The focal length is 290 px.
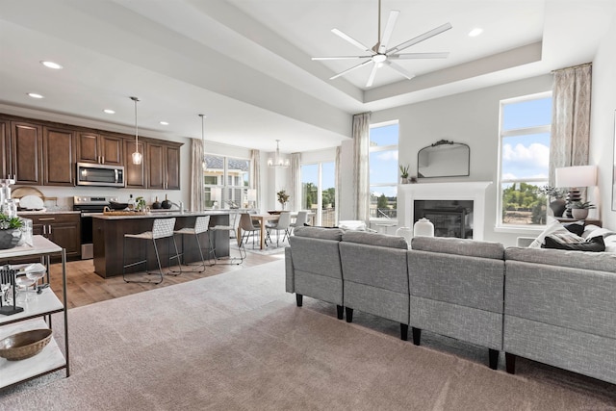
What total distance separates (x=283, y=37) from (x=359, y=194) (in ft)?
12.4

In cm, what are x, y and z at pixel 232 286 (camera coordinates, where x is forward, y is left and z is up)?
(375, 98, -105)

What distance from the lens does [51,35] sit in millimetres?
2666

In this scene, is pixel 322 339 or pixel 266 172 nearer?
pixel 322 339

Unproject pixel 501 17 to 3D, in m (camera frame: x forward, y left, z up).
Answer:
(3.72, -2.50, 2.42)

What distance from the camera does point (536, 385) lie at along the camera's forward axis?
1.77 m

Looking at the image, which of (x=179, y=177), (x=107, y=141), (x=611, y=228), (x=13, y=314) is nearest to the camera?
(x=13, y=314)

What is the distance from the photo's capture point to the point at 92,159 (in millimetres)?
5703

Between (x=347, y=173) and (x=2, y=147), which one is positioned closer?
(x=2, y=147)

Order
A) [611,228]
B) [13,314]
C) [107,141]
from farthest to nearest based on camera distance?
[107,141] > [611,228] > [13,314]

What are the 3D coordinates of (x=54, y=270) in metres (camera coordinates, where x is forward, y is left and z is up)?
(4.61, 4.06, -1.05)

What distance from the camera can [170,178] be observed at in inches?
273

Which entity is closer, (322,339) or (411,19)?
(322,339)

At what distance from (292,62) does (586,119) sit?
446 cm

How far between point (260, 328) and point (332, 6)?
12.1ft

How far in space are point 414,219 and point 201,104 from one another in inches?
182

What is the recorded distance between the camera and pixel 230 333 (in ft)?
7.99

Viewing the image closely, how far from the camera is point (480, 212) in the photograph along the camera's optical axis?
525 centimetres

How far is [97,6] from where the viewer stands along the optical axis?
9.46 feet

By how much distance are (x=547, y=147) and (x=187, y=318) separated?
5.99m

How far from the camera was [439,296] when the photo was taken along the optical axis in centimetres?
210

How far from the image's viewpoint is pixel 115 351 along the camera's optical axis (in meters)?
2.15

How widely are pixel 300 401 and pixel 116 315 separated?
7.14ft
